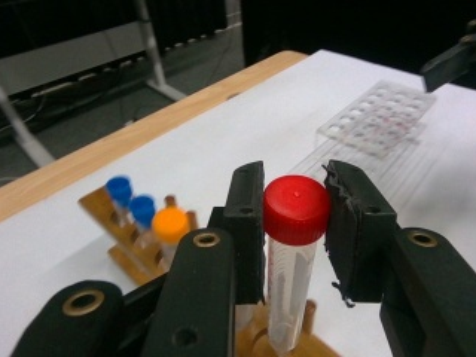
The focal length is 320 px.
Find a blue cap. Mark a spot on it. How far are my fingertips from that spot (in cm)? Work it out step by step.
Where the fingertips would meet: at (292, 200), depth: about 11.4 cm
Blue cap: at (140, 206), depth: about 21.0 cm
Forward = object depth - fingertip depth = 21.0 - 11.4 = 9.6 cm
Right of the fingertips: about -9.0 cm
Down from the fingertips: about 1.0 cm
Total distance = sqrt(forward^2 + right^2 + down^2) = sqrt(9.6^2 + (-9.0)^2 + 1.0^2) = 13.2 cm
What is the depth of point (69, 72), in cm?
157.7
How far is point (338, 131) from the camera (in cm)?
35.3
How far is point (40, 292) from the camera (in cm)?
29.7
